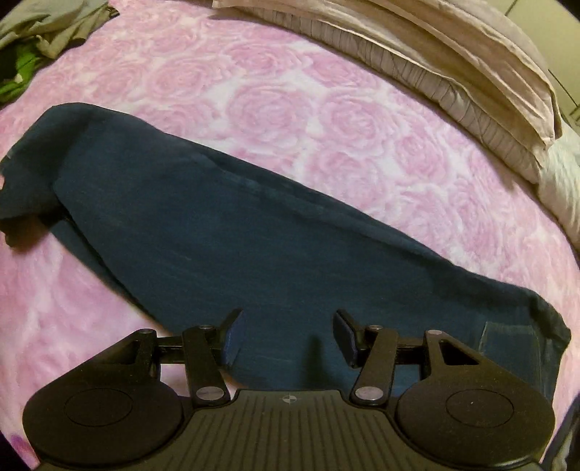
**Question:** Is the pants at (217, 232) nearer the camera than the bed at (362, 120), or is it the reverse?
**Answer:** pants

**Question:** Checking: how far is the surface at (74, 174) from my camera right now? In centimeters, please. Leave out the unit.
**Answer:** 20.6

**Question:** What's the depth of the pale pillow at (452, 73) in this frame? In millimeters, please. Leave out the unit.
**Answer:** 335

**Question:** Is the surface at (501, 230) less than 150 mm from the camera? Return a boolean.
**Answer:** false

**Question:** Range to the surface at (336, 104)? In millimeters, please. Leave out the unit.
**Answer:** 347

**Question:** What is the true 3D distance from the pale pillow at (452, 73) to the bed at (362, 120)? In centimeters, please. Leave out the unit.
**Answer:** 23.4

